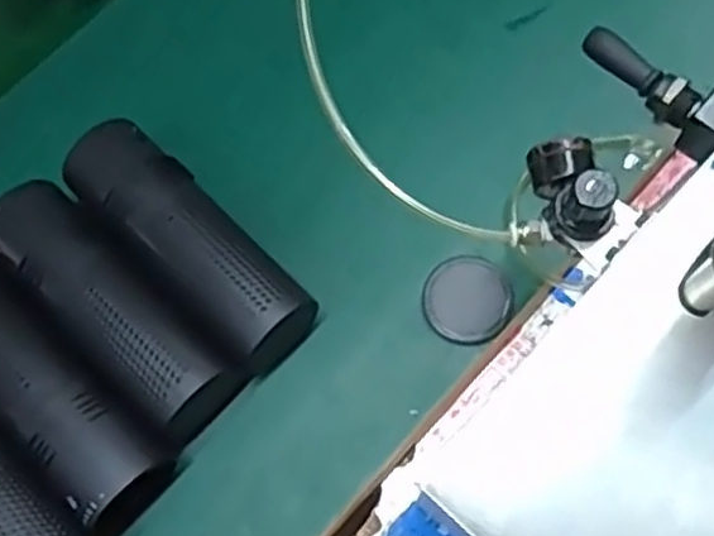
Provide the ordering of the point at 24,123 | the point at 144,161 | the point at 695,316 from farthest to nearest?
the point at 24,123 > the point at 144,161 > the point at 695,316

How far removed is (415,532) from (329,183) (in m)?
0.217

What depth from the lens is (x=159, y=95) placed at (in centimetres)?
52.0

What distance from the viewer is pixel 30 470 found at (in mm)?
410

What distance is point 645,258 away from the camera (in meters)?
0.336

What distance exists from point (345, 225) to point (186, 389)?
14.8 centimetres

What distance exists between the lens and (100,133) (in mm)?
466

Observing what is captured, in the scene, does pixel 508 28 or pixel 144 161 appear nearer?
pixel 144 161

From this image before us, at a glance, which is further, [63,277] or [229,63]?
[229,63]

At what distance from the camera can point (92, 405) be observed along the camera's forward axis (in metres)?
0.422

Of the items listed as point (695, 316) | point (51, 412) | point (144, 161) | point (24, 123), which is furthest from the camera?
point (24, 123)

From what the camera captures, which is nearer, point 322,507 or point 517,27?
point 322,507

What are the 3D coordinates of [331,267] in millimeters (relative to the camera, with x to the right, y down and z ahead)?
(-15, 0, 488)

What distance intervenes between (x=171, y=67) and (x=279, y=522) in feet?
0.984

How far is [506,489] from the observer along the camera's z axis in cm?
31.6

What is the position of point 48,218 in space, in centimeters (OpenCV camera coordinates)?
(-18.3, -3.0, 48.4)

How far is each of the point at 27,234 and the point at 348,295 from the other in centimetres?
19.0

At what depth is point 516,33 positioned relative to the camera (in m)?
0.530

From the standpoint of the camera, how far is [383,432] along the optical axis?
45.4cm

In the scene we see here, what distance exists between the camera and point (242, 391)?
467mm

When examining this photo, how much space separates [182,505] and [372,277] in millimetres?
169

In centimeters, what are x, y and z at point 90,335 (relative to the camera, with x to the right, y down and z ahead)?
(-14.2, 3.6, 43.3)

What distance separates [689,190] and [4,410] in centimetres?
34.6
